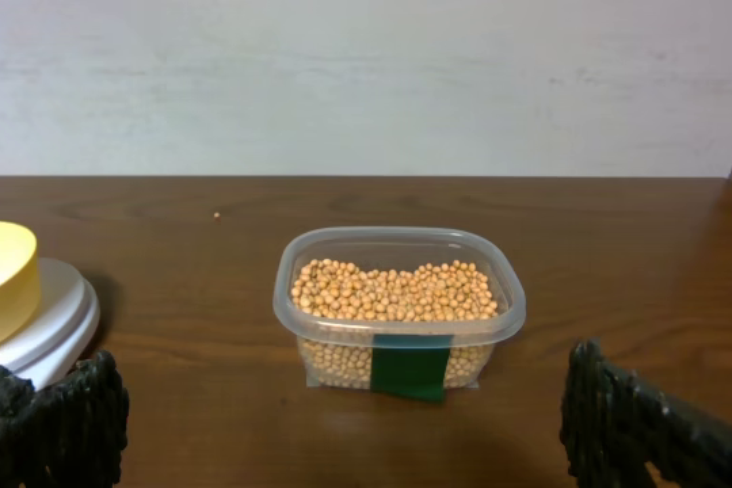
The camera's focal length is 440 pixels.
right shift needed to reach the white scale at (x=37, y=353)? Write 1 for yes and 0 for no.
0
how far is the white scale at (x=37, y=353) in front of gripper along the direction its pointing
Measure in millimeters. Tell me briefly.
Approximately 151 mm.
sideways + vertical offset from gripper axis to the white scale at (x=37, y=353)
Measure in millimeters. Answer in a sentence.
It's 192 mm to the left and 110 mm down.
